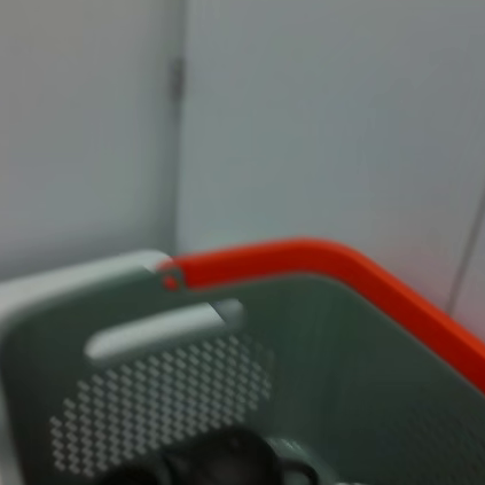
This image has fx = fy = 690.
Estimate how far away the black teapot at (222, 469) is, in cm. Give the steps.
Actual size ≈ 10.8 cm
Opposite edges: (169, 469), (313, 469)
Apparent size = 313 - 169 = 144 px
Distance from the camera = focal length · actual size / apparent size = 690 · 10.8 / 144 = 51.8 cm
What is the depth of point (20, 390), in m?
0.412
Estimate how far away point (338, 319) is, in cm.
49.5
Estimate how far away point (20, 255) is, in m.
0.764
